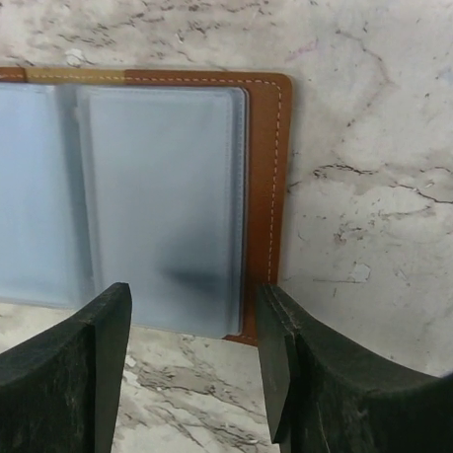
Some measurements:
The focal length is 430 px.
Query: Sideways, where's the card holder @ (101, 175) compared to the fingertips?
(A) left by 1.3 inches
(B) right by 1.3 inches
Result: (A) left by 1.3 inches
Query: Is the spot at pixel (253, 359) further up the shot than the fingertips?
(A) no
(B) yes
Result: (A) no
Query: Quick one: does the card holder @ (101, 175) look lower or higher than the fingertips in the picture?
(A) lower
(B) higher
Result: (B) higher
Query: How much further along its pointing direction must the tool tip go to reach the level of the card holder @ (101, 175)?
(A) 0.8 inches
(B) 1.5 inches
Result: (B) 1.5 inches
